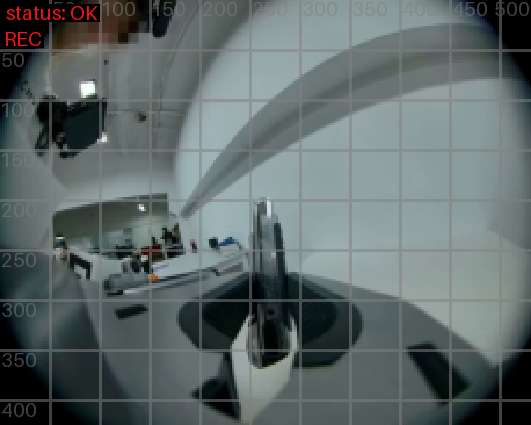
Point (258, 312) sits 9.4 centimetres from the camera.
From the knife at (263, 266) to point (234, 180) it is 99.4 centimetres.
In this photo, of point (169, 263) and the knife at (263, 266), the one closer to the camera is the knife at (263, 266).
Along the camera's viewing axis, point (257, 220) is 12.3 centimetres out.
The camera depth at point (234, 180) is 101.6 centimetres.
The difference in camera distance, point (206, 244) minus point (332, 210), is 134.5 centimetres.
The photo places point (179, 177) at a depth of 208.6 centimetres.
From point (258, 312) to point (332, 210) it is 53.1 centimetres.
